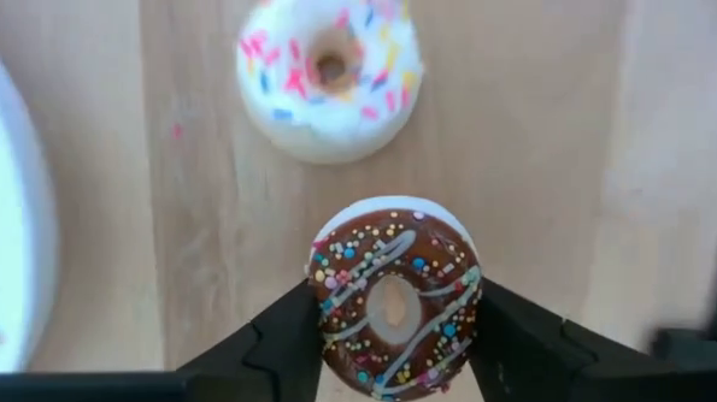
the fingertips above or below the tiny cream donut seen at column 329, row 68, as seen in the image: below
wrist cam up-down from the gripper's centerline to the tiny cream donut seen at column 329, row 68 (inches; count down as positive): -2.2
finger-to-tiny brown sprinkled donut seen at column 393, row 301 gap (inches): 0.9
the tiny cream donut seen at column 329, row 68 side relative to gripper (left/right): left
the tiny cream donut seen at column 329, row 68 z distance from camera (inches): 3.9
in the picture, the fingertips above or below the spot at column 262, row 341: above
